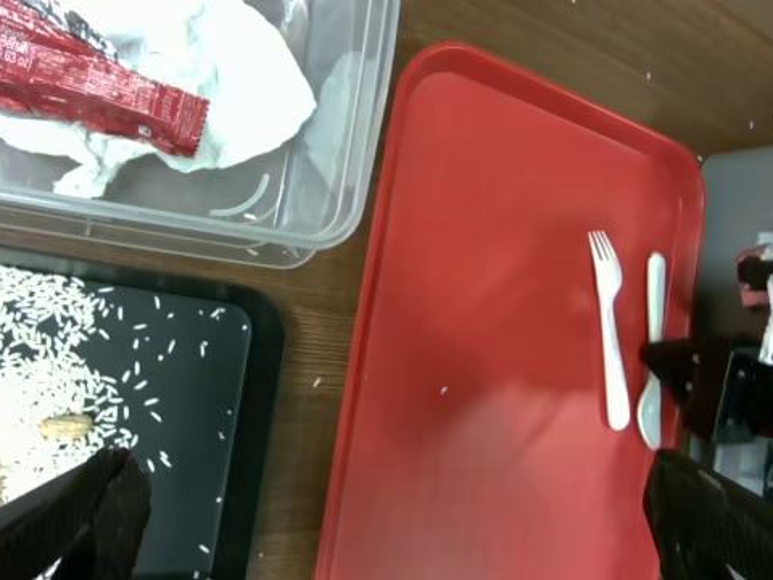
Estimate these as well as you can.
**How far from the tips of my gripper is the napkins at (243, 81) in cm?**
23.7 centimetres

**What is the fingertip distance to the tub at (348, 145) in cm?**
15.1 centimetres

**Please report the distance between the fingertips and the wrapper at (42, 73). Report lengths in cm.**
22.1 centimetres

